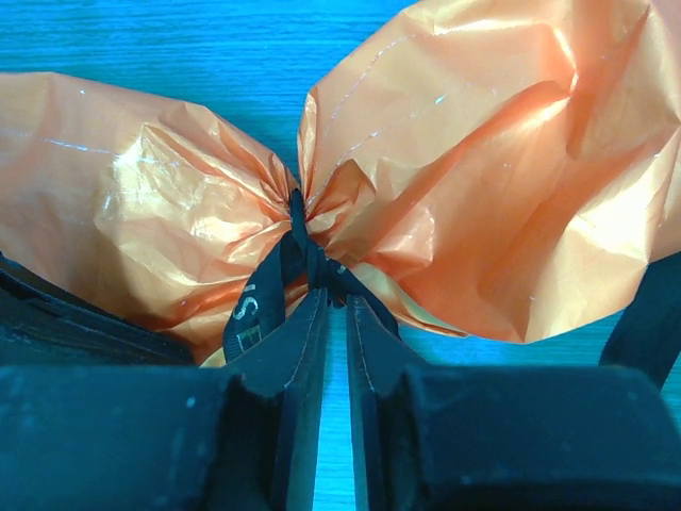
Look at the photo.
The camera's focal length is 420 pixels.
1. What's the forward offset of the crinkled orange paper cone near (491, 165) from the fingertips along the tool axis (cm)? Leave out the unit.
4.8
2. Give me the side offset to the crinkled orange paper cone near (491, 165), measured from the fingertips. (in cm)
right: 6.0
